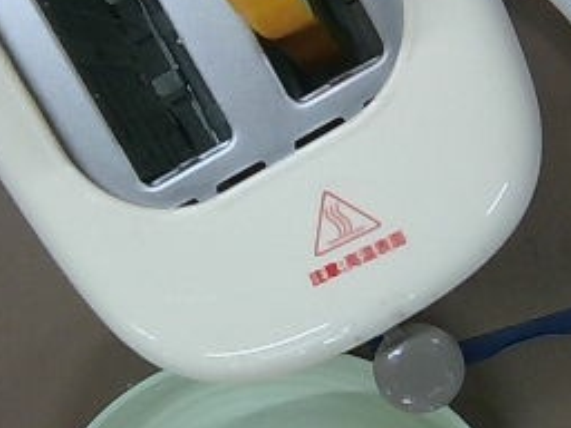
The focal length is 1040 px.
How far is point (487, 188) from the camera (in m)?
0.244
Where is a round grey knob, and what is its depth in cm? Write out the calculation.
Location: (418, 368)
Edges: (378, 354), (460, 382)
Apparent span = sqrt((460 - 378)^2 + (382 - 354)^2) = 87 px
Actual span: about 2.2 cm
Distance = focal length * actual span / apparent span = 1040 * 2.2 / 87 = 26.3 cm
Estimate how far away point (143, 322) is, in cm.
25.0
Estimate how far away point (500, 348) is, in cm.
40.4
